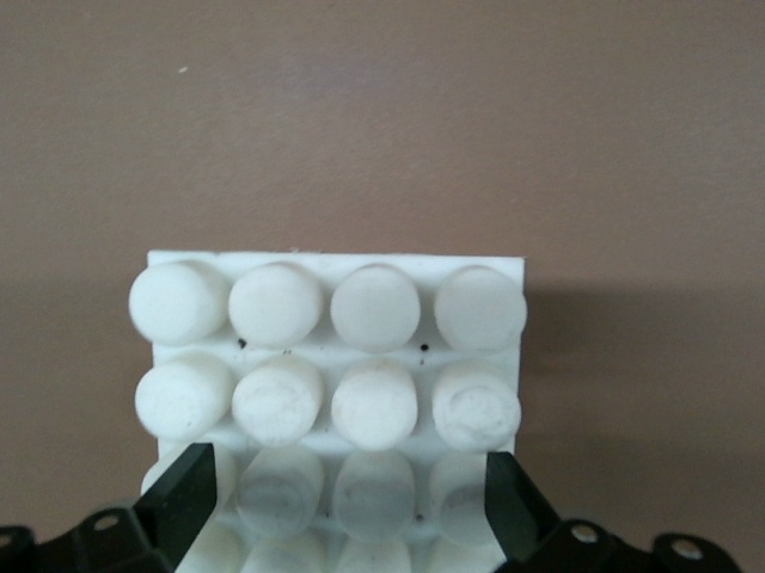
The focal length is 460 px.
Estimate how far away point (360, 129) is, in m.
0.158
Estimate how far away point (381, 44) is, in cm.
15.5
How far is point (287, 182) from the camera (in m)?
0.162
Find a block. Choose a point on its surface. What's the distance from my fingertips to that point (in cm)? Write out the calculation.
Where the fingertips would meet: pixel (355, 456), depth ≈ 16.4 cm
Block: pixel (349, 381), depth ≈ 13.8 cm
Ahead = object depth - fingertip depth = 13.8 - 16.4 = -2.6 cm
Right of the fingertips ≈ 0.0 cm
Down from the fingertips ≈ -3.2 cm
Distance = √(ahead² + right² + down²) = √((-2.6)² + 0.0² + (-3.2)²) = 4.1 cm
